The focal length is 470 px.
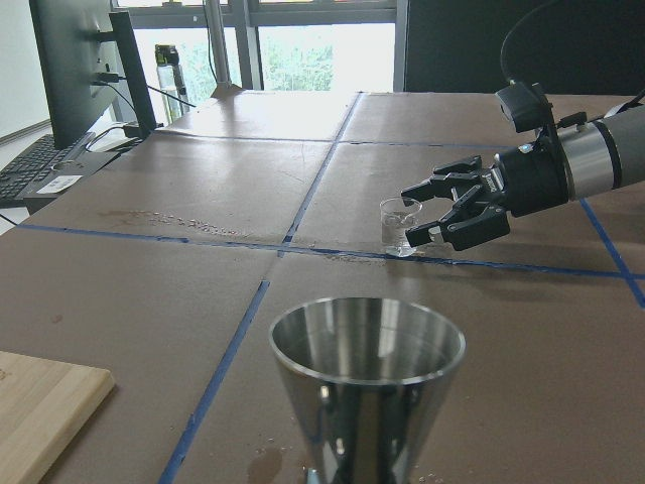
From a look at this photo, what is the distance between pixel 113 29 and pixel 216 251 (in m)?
0.663

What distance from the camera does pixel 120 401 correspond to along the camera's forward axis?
39.6 cm

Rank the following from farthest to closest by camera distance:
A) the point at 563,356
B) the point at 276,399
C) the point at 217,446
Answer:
the point at 563,356, the point at 276,399, the point at 217,446

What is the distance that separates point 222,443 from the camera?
0.360 metres

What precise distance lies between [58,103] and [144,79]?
0.884ft

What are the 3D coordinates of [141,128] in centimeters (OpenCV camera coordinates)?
(-42.0, -26.9, 108.4)

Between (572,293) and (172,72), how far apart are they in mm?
1126

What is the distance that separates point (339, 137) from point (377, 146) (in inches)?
3.69

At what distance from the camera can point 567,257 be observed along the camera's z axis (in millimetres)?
554

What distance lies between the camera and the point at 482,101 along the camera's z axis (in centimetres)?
113.7

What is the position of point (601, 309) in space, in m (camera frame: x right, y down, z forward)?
(0.282, 0.065, 0.475)

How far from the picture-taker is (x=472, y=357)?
0.426 m

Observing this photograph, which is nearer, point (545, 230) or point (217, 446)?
point (217, 446)

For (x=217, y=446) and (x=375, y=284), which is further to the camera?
(x=375, y=284)

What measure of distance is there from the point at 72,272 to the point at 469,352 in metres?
0.463

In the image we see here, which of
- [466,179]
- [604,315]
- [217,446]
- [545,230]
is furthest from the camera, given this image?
[545,230]

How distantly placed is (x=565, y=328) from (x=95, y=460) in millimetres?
426

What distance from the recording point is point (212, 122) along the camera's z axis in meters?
1.067

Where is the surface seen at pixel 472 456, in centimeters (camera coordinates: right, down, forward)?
(10.9, 15.5, 34.2)

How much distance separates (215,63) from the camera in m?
1.220

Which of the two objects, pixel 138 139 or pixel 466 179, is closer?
pixel 466 179

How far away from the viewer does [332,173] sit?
79.5cm

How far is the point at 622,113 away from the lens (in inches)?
18.04
